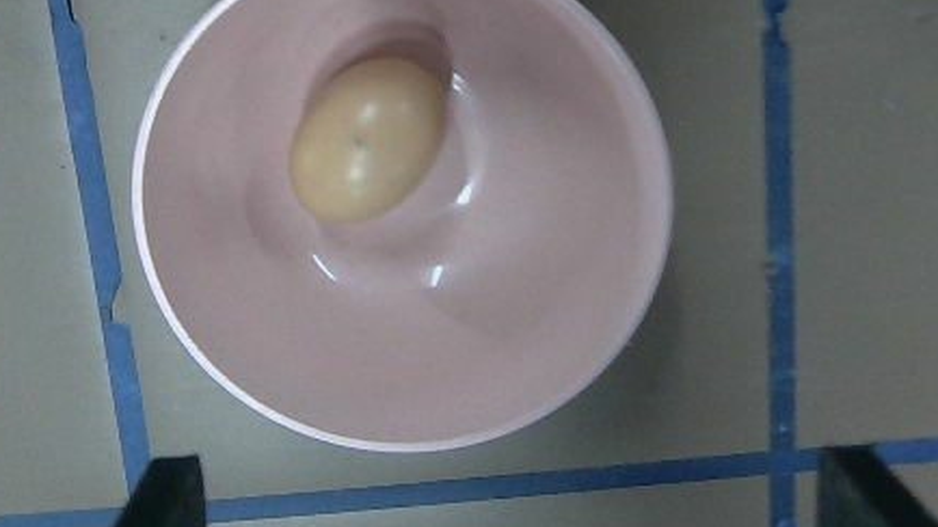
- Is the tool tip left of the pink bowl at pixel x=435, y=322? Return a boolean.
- false
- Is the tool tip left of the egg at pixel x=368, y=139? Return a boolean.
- false
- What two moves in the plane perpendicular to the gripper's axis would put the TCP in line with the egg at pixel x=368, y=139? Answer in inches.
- To line the gripper up with the egg at pixel x=368, y=139 in its own frame, it should move 1.2 in to the left and 1.4 in up.
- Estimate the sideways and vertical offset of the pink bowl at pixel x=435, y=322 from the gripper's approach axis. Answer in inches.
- The gripper should go 0.4 in to the left and 1.1 in down.
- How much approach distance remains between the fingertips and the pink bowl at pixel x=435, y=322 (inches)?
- Close to 6.4 in.
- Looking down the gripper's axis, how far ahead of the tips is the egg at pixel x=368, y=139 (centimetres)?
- Still 15.4 cm.
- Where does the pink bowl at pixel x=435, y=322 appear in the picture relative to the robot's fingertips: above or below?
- In the picture, the pink bowl at pixel x=435, y=322 is above the robot's fingertips.
